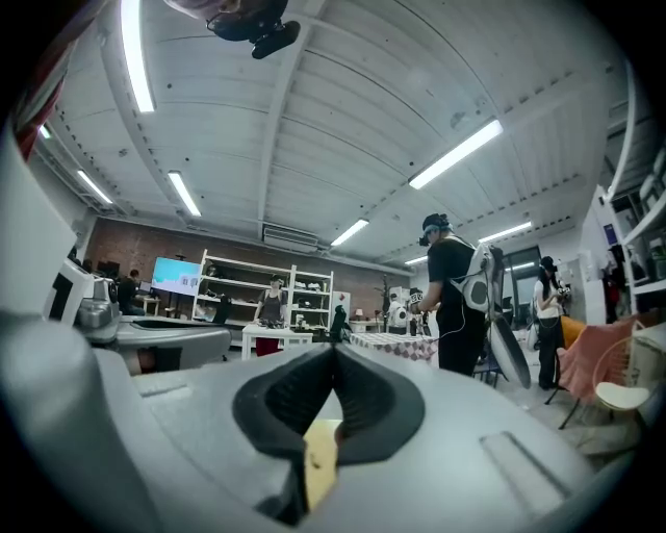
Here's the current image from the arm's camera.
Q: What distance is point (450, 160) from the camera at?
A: Roughly 1.168 meters
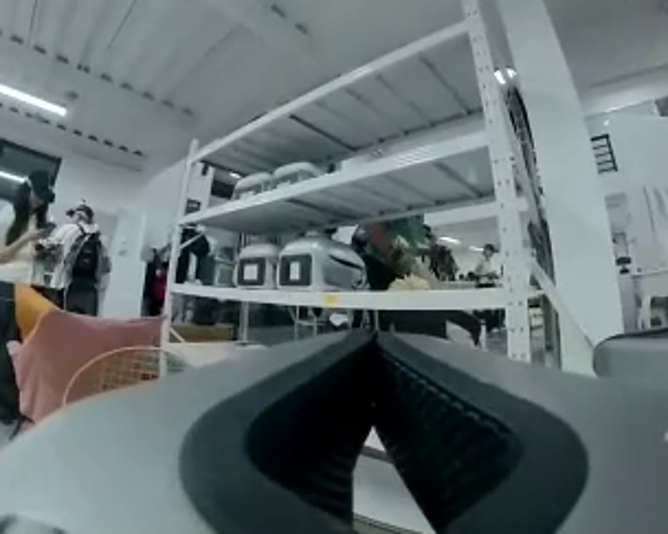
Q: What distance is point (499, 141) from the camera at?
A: Roughly 0.735 meters
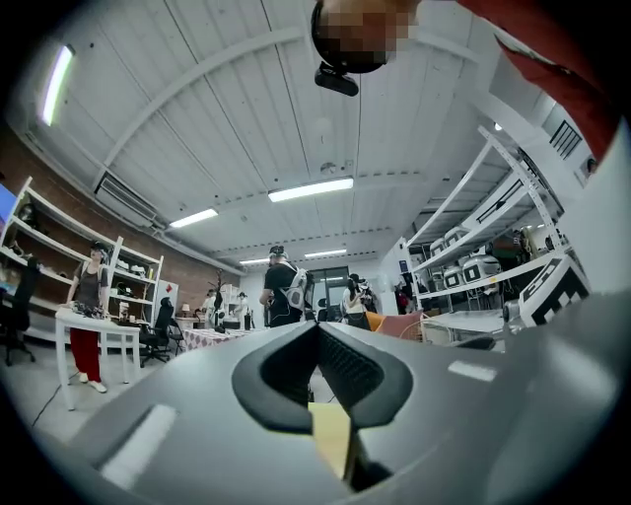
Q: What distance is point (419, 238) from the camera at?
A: Roughly 1.920 meters
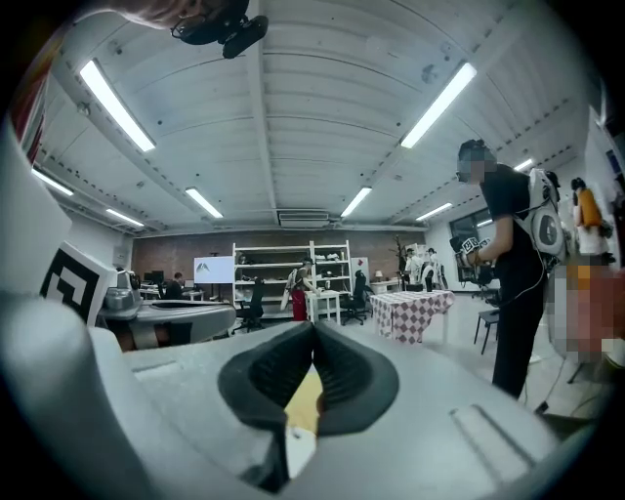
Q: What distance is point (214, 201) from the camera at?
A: Roughly 2.866 meters
